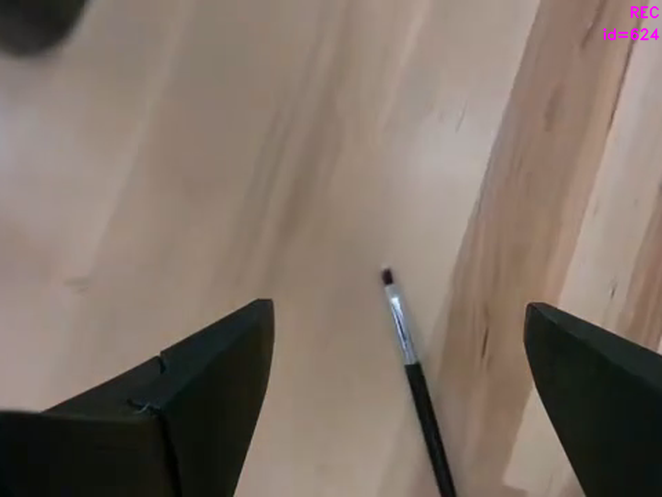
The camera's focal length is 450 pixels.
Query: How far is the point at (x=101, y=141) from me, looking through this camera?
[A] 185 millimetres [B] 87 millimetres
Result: A
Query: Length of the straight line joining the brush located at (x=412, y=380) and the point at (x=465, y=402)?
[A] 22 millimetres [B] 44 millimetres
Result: A
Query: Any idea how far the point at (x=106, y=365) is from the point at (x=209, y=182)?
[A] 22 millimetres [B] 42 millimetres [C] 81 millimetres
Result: C
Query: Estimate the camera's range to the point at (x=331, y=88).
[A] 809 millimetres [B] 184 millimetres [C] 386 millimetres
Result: B
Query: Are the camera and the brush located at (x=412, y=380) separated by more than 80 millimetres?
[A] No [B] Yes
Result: B
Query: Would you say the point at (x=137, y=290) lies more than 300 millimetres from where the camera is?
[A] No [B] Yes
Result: A
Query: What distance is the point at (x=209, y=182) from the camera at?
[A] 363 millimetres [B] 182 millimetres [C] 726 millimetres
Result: B
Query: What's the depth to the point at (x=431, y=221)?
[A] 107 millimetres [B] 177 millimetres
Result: B
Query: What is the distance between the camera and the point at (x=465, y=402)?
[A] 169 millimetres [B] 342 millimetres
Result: A
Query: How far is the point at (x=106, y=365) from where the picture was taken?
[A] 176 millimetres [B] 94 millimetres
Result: A
